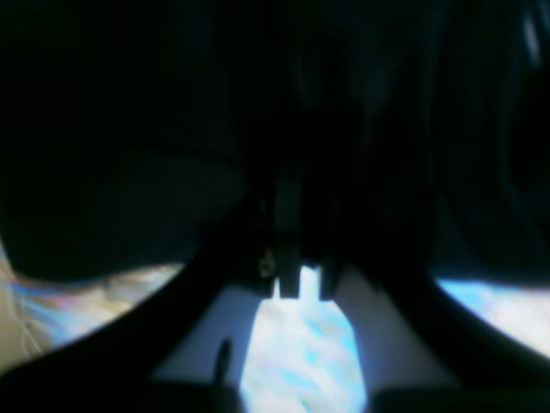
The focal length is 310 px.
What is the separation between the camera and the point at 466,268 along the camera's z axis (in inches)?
5.09

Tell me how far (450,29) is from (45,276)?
0.634 feet

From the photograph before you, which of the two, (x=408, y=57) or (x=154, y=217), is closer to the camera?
(x=408, y=57)

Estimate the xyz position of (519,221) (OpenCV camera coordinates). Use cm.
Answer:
(9.8, 0.6, 11.8)

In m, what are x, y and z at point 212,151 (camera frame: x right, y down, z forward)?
(-0.023, -0.020, 0.120)

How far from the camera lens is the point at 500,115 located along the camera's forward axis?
103 millimetres

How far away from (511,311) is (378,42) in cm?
13.2

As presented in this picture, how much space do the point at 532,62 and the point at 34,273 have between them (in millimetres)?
218

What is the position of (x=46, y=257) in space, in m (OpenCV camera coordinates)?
(-0.102, 0.023, 0.150)

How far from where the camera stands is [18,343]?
0.177m

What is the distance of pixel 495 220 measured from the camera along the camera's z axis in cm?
11.9

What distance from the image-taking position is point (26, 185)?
135 millimetres

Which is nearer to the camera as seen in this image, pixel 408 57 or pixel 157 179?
pixel 408 57

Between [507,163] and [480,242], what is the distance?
3.4 centimetres

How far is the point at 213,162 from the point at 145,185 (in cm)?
3.0

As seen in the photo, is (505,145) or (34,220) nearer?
(505,145)

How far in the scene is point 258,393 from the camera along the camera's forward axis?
175 millimetres

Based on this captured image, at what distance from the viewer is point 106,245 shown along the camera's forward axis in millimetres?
144

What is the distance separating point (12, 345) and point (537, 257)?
26.2 centimetres

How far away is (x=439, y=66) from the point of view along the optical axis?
3.90 inches

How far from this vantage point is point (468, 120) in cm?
10.5
